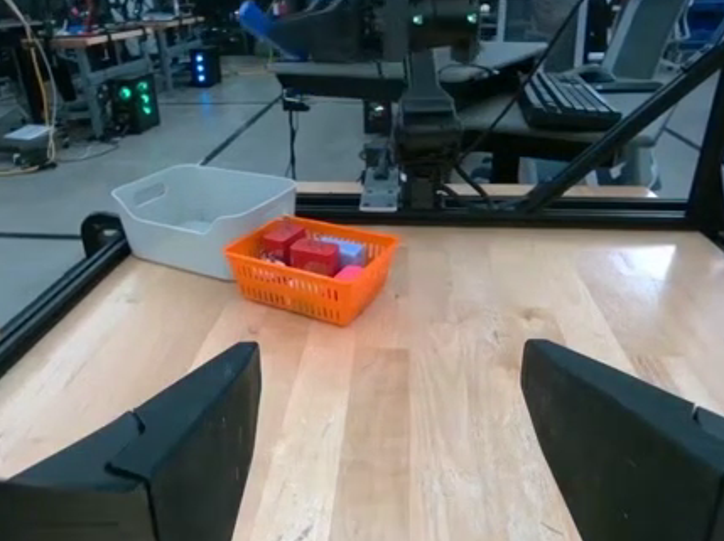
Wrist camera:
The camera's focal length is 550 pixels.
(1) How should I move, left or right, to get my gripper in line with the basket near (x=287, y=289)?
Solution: left
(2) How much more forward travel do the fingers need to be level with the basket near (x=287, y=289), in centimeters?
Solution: 39.2 cm
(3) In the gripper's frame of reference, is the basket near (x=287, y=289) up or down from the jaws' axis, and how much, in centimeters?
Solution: down 14.8 cm
